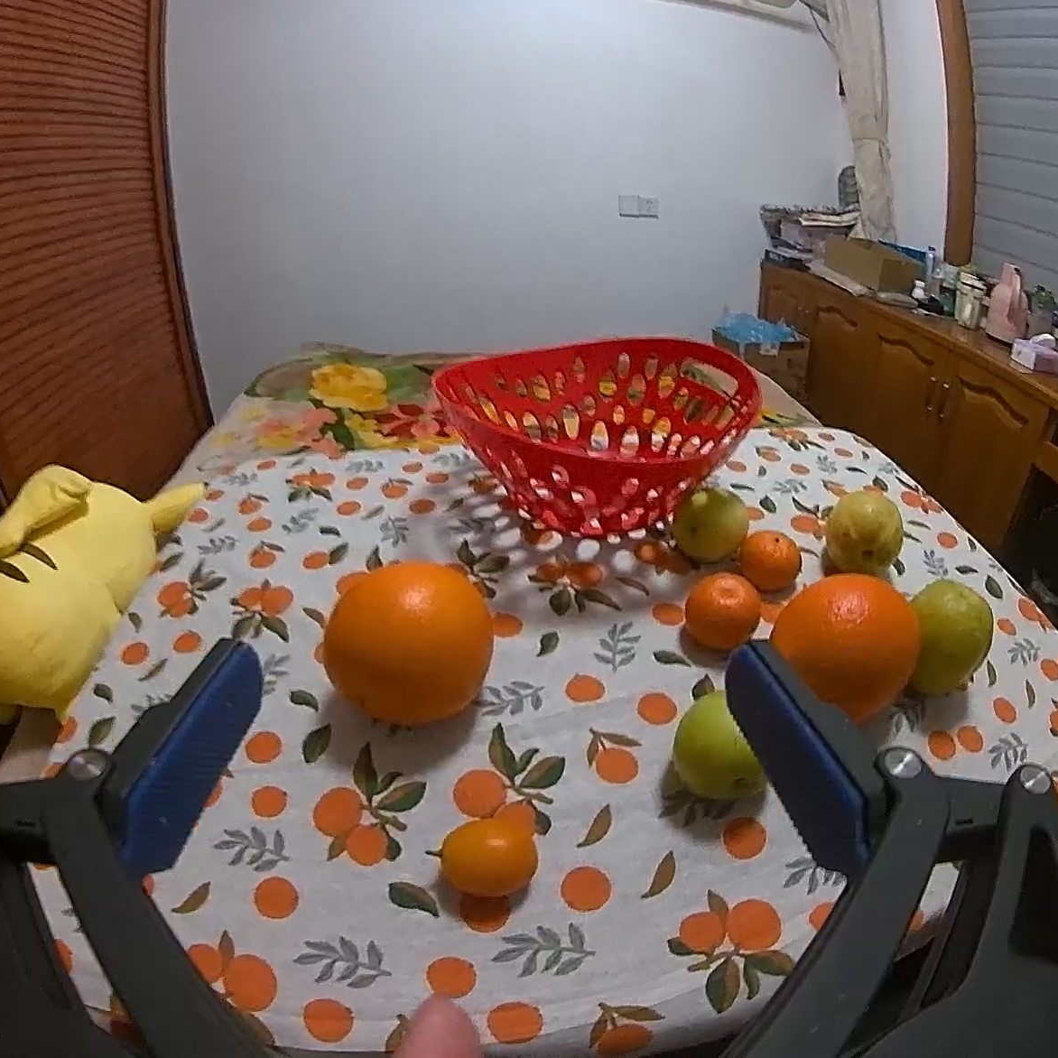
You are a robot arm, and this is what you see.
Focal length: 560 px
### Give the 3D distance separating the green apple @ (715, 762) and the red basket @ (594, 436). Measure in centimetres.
36.6 cm.

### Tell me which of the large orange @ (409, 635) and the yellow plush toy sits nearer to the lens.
The large orange.

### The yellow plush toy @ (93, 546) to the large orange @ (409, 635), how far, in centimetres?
57.9 cm.

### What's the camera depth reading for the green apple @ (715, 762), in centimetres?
19.3 cm.

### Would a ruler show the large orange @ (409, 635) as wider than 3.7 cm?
Yes.

